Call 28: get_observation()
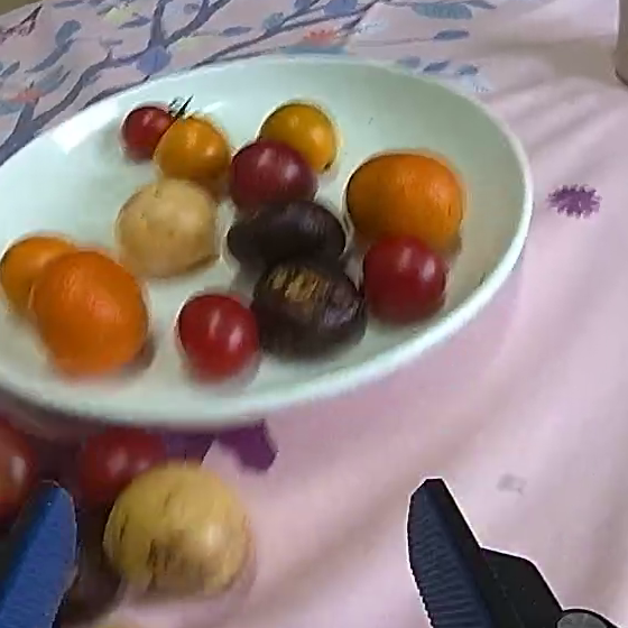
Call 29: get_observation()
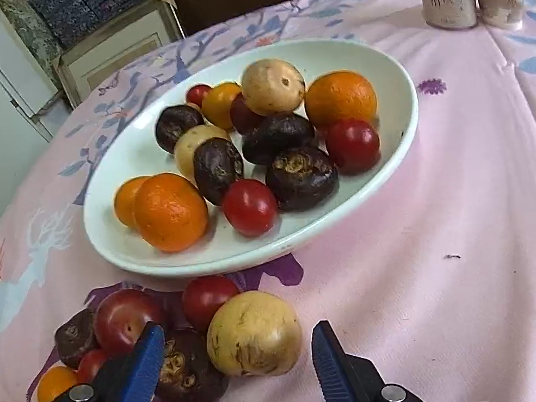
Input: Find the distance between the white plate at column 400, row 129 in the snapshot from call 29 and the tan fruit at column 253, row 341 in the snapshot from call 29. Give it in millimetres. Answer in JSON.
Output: {"result_mm": 134}
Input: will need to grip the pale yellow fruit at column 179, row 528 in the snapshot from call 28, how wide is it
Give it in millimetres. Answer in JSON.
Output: {"result_mm": 42}
